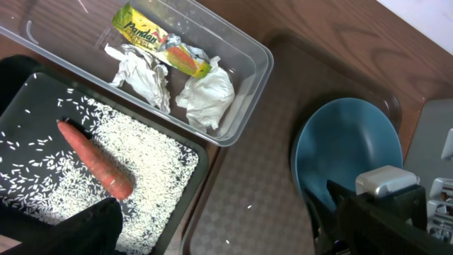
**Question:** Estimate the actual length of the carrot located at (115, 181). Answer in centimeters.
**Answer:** 12.8

